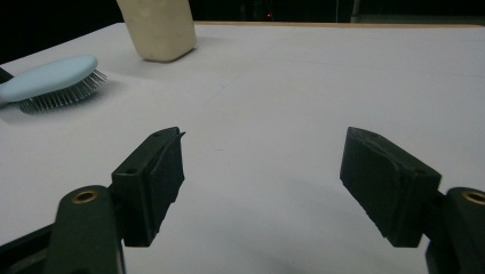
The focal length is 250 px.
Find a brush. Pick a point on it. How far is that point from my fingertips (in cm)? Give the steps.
Where the fingertips would meet: pixel (261, 151), depth ~ 11.2 cm
Brush: pixel (49, 88), depth ~ 27.7 cm
Forward = object depth - fingertip depth = 27.7 - 11.2 = 16.5 cm
Right of the fingertips ~ -22.4 cm
Down from the fingertips ~ -6.1 cm
Straight-line distance = sqrt(forward**2 + right**2 + down**2) = sqrt(16.5**2 + (-22.4)**2 + (-6.1)**2) = 28.5 cm
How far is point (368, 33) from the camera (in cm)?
37.4
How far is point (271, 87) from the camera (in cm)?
27.7
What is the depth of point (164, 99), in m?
0.29
